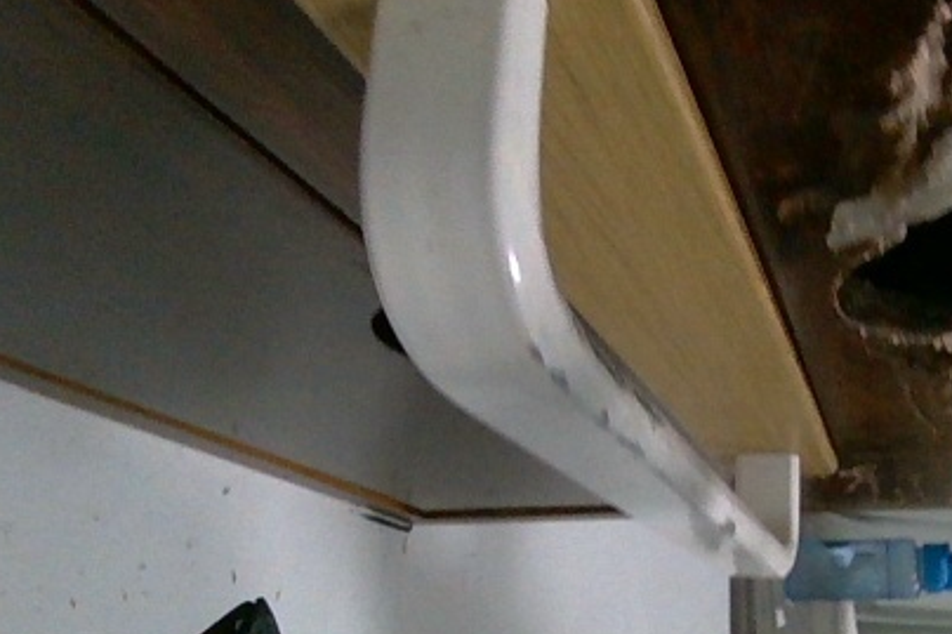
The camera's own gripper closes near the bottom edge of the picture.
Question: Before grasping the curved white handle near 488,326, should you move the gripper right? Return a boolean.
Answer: false

